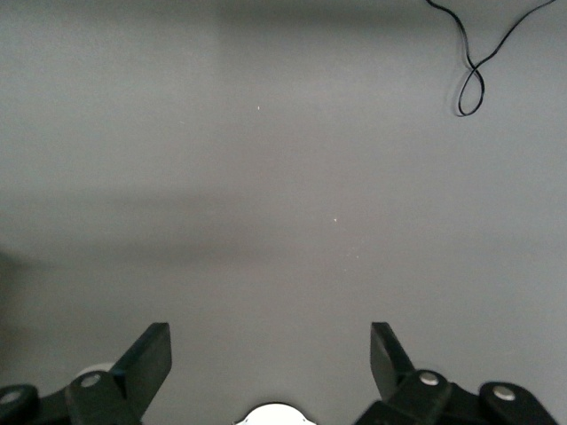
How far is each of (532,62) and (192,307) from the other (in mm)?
728

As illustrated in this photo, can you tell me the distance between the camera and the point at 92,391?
0.10m

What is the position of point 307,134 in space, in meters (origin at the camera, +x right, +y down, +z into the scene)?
(0.040, -0.130, 0.572)

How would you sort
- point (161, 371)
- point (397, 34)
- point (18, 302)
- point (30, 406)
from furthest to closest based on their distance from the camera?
point (18, 302), point (397, 34), point (161, 371), point (30, 406)

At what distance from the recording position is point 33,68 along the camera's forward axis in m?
0.54

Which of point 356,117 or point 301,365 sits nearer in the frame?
point 356,117

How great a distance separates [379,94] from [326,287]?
1.174 feet

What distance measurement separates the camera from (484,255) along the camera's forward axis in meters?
0.64

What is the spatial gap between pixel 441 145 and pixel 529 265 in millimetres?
308

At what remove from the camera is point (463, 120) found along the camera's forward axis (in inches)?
22.40

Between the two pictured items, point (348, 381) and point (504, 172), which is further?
point (348, 381)

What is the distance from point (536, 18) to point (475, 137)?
19.2 cm

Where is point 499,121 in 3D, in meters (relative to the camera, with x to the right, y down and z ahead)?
(0.363, -0.154, 0.570)

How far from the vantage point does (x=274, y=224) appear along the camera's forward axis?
0.62 m

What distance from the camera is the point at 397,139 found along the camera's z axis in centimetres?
57.7

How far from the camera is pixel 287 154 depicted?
0.58 m

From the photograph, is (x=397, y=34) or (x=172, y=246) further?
(x=172, y=246)

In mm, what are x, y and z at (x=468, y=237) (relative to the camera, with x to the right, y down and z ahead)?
(343, 46, 632)

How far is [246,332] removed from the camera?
2.244ft

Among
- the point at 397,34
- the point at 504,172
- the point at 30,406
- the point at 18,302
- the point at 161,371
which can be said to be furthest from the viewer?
the point at 18,302

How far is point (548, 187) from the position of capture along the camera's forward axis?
1.987 feet

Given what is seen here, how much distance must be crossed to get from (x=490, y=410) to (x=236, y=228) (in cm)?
54.7

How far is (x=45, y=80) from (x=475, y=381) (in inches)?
39.28
